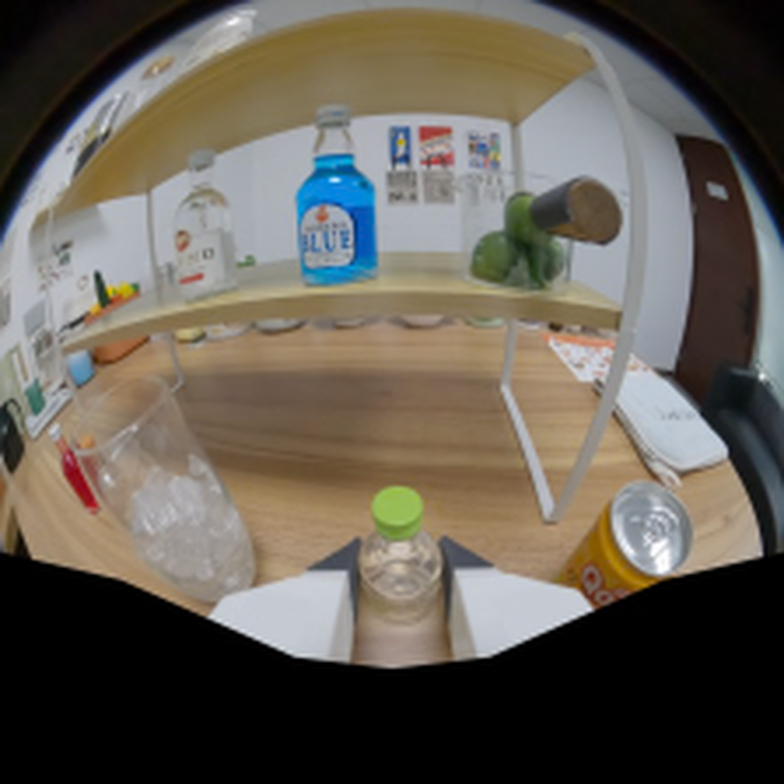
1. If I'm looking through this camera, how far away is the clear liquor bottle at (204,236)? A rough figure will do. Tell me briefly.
Estimated at 0.13 m.
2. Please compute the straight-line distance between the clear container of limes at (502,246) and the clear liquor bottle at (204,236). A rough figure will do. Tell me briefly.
Straight line: 0.15 m.
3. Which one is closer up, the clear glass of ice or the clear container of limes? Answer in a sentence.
The clear glass of ice is in front.
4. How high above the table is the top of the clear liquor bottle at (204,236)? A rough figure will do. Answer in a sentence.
Its top is 0.24 m up.
